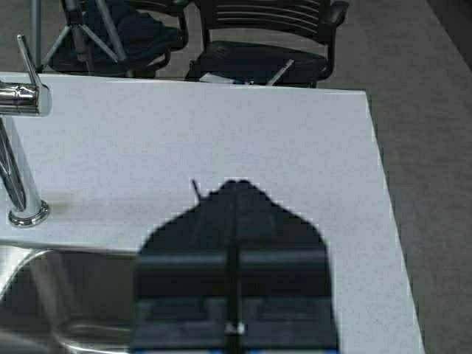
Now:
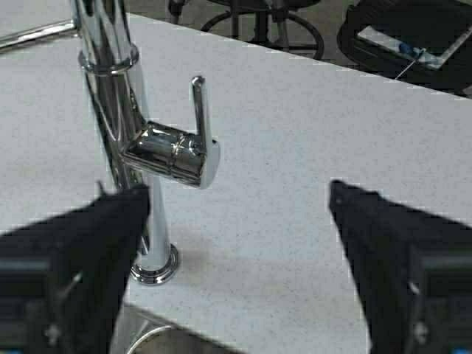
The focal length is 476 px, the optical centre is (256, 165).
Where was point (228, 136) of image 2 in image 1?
[81, 131]
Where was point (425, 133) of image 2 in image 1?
[230, 107]
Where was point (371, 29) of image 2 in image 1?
[210, 75]
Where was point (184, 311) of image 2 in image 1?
[55, 235]
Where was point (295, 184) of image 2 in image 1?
[135, 151]
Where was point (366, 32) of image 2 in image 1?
[206, 76]
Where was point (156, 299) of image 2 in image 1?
[32, 234]
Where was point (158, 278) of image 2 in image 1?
[32, 220]
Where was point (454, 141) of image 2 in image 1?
[251, 108]
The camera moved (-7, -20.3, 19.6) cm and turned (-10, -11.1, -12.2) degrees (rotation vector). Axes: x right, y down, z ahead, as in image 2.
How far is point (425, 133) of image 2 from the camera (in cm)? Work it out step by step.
In image 1: (230, 107)
Lens distortion: small
Corrected for the turn = (230, 107) rotated by (10, 11.1, 12.2) degrees = (346, 25)
Shift in y = 25 − 133 = -108 px
Pixels from centre = 25 − 165 = -140 px
Depth = (focal length × move down − pixels from centre × move ahead) / shift = (476 × (-20.3) − (-140) × 19.6) / (-108) = (-9662.8 − (-2744)) / (-108) = -6918.8 / (-108) = 64.1 cm
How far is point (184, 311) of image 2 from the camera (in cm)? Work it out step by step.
In image 1: (55, 235)
Lens distortion: small
Corrected for the turn = (55, 235) rotated by (10, 11.1, 12.2) degrees = (156, 118)
Shift in y = 118 − 311 = -193 px
Pixels from centre = 118 − 165 = -47 px
Depth = (focal length × move down − pixels from centre × move ahead) / shift = (476 × (-20.3) − (-47) × 19.6) / (-193) = (-9662.8 − (-921.2)) / (-193) = -8741.6 / (-193) = 45.3 cm
